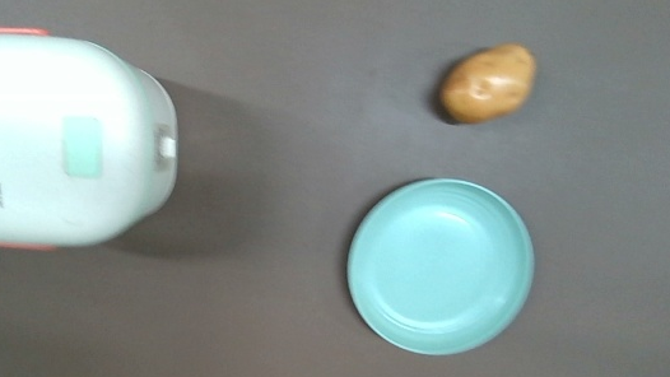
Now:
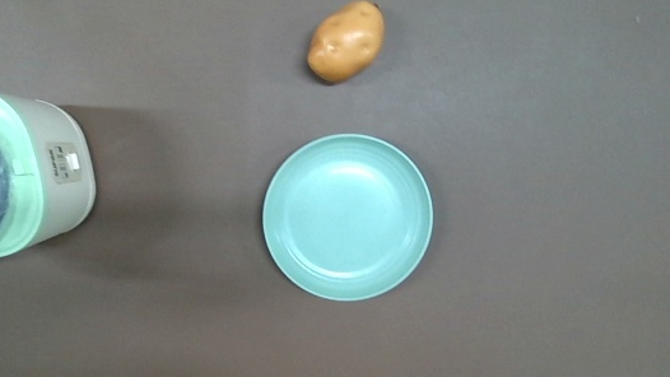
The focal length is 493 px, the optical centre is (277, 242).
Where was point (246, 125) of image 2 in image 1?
[354, 144]
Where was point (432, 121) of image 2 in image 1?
[547, 186]
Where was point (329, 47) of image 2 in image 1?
[474, 87]
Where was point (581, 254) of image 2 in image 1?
[657, 352]
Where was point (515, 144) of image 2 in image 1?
[623, 228]
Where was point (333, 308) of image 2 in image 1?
[394, 355]
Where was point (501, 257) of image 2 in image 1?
[577, 338]
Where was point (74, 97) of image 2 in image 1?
[172, 69]
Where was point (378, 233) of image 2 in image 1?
[463, 288]
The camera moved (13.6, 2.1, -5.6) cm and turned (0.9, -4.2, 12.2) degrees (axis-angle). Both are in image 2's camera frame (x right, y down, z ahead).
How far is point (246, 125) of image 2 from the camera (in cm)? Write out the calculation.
Match in image 1: (354, 144)
Lens distortion: small
Without the rotation = (354, 144) rotated by (-0.9, 4.2, -12.2) degrees = (369, 133)
Shift in x = 369 - 246 = 123 px
Pixels from centre = 369 - 277 = 92 px
Depth = (focal length × move right - pixels from centre × move ahead) / shift = (493 × 13.6 - 92 × (-5.6)) / 123 = (6704.8 - (-515.2)) / 123 = 7220 / 123 = 58.7 cm
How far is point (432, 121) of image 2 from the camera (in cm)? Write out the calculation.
Match in image 1: (547, 186)
Lens distortion: small
Without the rotation = (547, 186) rotated by (-0.9, 4.2, -12.2) degrees = (577, 130)
Shift in x = 577 - 432 = 145 px
Pixels from centre = 577 - 277 = 300 px
Depth = (focal length × move right - pixels from centre × move ahead) / shift = (493 × 13.6 - 300 × (-5.6)) / 145 = (6704.8 - (-1680)) / 145 = 8384.8 / 145 = 57.8 cm
